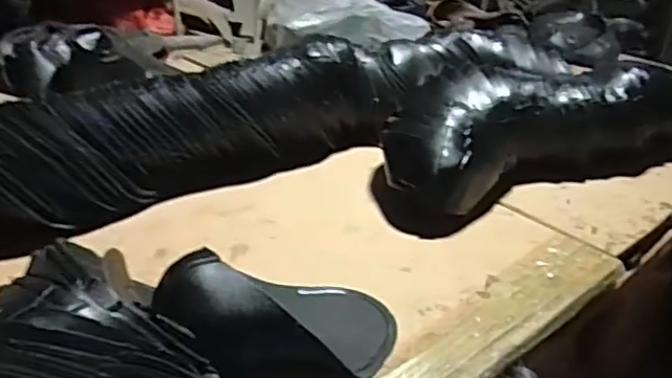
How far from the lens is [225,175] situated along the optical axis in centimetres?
98.3

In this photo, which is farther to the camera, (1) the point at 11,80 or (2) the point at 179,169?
(1) the point at 11,80

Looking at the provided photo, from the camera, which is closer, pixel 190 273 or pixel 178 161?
pixel 190 273

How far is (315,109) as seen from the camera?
3.493ft

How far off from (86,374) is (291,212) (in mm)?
497

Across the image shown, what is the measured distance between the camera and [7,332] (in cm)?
46.6

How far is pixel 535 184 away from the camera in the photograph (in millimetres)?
1033

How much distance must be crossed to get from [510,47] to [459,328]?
0.704 m

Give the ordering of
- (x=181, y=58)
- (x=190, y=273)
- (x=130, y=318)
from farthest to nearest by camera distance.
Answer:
(x=181, y=58), (x=190, y=273), (x=130, y=318)

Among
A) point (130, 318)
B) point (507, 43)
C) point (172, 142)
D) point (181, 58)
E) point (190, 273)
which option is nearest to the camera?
point (130, 318)

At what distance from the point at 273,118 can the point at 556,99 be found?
458 mm

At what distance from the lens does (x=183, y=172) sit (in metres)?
0.949

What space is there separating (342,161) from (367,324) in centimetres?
42.1

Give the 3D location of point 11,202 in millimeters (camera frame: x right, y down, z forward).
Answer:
(-378, 15, 801)

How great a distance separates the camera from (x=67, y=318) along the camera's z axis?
0.486m

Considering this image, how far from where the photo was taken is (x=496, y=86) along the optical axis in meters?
1.000

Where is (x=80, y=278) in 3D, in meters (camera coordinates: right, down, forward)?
(-0.204, 0.071, 0.545)

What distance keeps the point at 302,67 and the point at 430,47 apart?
0.272 meters

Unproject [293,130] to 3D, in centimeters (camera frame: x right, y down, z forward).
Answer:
(-6.7, -9.6, 104.3)

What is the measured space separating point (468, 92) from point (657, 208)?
35.8cm

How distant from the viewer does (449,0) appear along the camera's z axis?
198.7 cm

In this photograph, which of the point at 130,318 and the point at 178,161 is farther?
the point at 178,161

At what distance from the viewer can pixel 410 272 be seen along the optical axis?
2.665 ft
